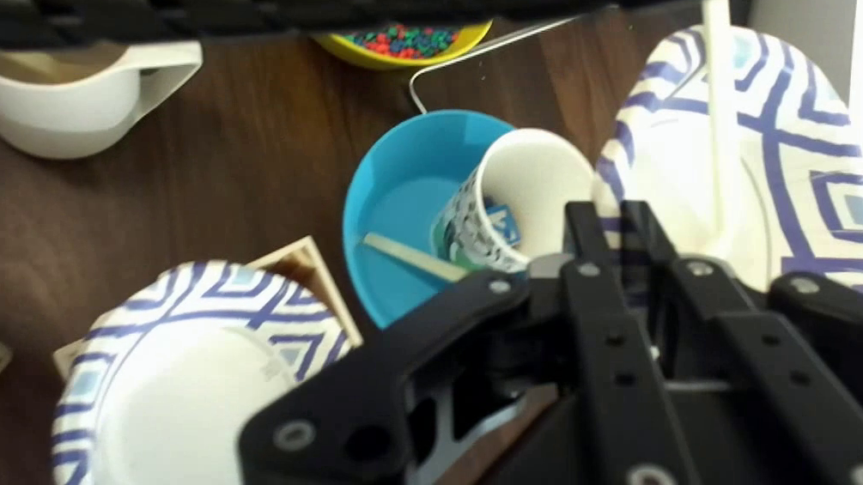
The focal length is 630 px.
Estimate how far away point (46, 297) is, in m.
0.350
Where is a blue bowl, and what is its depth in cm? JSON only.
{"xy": [422, 157], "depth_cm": 45.2}
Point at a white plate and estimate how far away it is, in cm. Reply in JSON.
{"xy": [805, 213], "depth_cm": 21.0}
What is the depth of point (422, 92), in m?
0.507
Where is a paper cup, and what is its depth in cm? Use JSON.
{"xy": [530, 177], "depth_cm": 43.5}
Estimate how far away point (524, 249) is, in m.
0.465
